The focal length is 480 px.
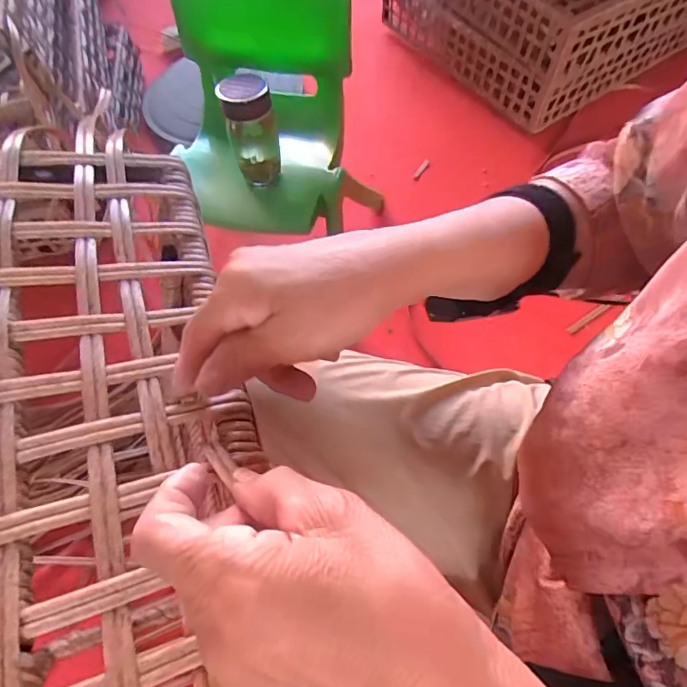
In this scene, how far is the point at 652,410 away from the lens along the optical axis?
0.193 m

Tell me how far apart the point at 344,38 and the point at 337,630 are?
0.928m

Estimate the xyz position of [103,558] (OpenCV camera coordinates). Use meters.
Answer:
(-0.110, 0.099, 0.222)

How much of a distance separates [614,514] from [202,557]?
169mm

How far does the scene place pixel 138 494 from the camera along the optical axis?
0.785 feet

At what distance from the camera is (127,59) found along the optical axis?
1418mm

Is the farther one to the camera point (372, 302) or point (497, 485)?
point (497, 485)

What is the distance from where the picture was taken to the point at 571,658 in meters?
0.277

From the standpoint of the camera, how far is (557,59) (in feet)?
4.002

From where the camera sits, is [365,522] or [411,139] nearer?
[365,522]

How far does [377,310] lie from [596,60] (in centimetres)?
138.9

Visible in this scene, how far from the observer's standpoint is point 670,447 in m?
0.188

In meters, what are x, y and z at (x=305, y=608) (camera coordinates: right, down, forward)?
(-0.012, 0.088, 0.159)

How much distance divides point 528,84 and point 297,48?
2.538ft

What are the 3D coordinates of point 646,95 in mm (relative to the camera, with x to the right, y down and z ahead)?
(968, -791, 1537)

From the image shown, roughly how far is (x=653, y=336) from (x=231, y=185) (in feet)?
2.577

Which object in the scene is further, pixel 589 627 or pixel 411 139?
pixel 411 139

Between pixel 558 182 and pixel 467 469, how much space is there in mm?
216

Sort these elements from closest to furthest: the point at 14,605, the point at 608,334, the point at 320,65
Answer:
the point at 14,605
the point at 608,334
the point at 320,65

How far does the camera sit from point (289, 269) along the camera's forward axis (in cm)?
23.1

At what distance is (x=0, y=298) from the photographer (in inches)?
10.72

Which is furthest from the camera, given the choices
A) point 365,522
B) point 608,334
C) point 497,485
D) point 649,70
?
point 649,70

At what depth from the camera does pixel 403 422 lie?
379 mm
